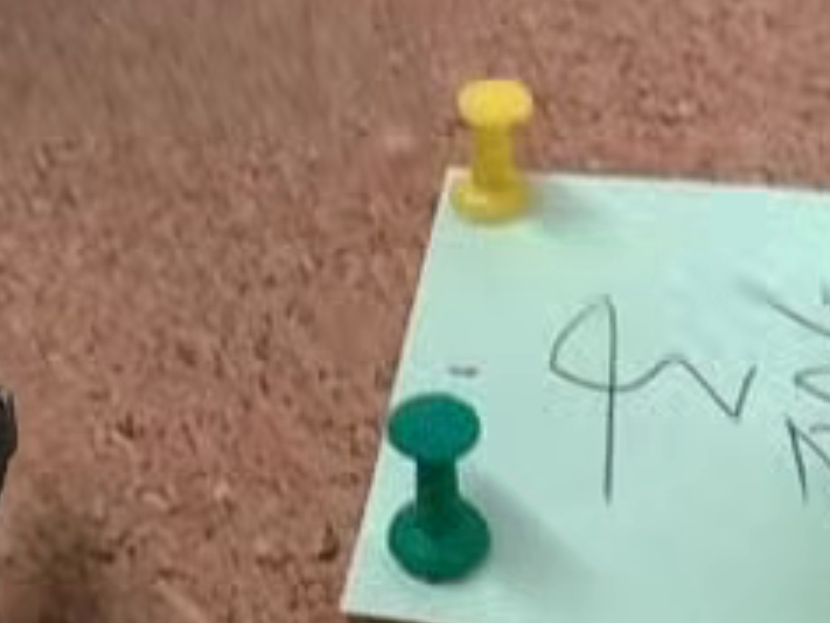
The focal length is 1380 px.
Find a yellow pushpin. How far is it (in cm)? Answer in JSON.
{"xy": [495, 110], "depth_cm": 12.6}
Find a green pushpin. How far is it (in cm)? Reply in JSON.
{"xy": [439, 533], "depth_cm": 10.7}
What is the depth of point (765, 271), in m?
0.12
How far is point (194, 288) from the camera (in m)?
0.13
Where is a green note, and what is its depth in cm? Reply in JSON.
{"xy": [656, 348], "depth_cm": 12.0}
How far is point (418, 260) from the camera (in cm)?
13.1
